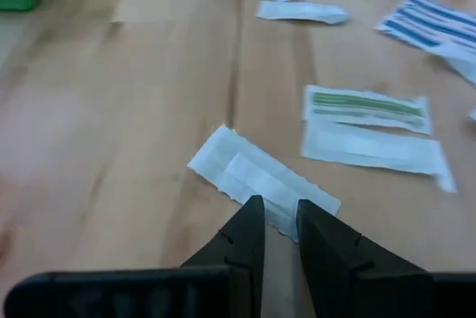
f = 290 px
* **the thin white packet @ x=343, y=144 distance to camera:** 5 inches
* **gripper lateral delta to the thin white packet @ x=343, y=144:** right 1 inch
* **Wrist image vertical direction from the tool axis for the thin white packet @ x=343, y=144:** up
